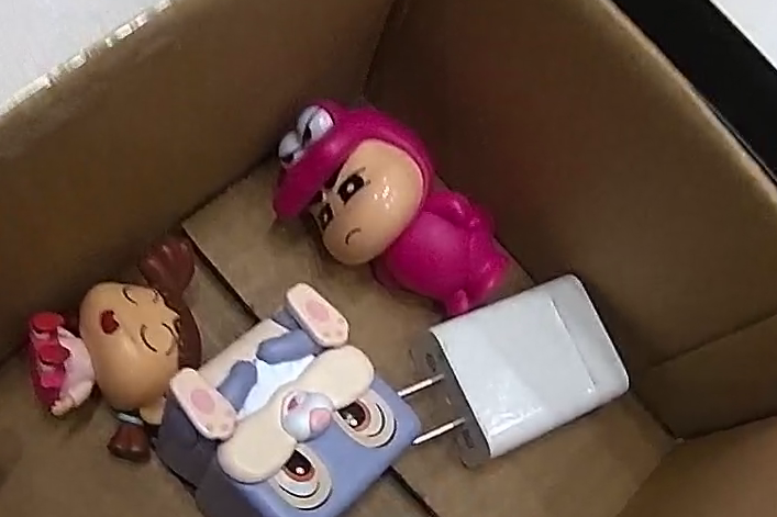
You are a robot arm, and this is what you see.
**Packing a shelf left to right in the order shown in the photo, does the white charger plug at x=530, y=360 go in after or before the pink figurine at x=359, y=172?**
after

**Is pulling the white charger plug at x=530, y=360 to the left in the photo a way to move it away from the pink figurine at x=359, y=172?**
no

